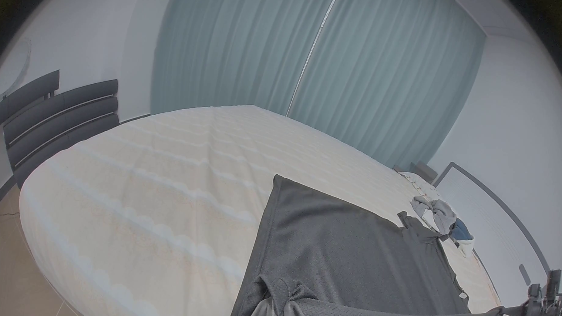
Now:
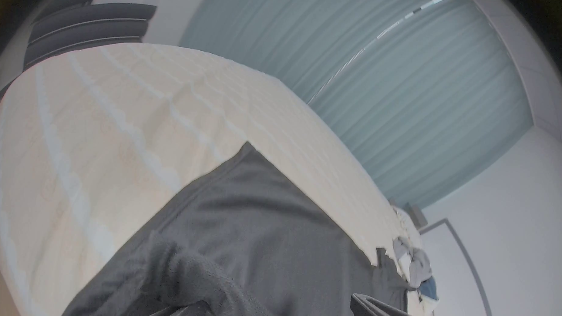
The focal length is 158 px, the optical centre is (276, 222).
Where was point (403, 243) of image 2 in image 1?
[421, 201]
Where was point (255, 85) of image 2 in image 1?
[243, 121]
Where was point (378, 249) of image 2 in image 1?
[399, 214]
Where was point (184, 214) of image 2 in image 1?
[270, 235]
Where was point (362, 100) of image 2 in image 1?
[331, 90]
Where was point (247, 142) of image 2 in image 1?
[276, 175]
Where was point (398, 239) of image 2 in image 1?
[415, 199]
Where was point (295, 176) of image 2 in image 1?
[315, 185]
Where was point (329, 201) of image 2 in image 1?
[346, 193]
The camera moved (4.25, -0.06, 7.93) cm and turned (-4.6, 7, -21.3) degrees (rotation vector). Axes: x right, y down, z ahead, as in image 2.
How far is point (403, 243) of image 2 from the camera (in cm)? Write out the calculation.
In image 1: (421, 201)
Lens distortion: too large to triangulate
Depth ~ 57.2 cm
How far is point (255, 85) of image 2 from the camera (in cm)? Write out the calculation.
In image 1: (243, 121)
Lens distortion: too large to triangulate
Depth ~ 45.6 cm
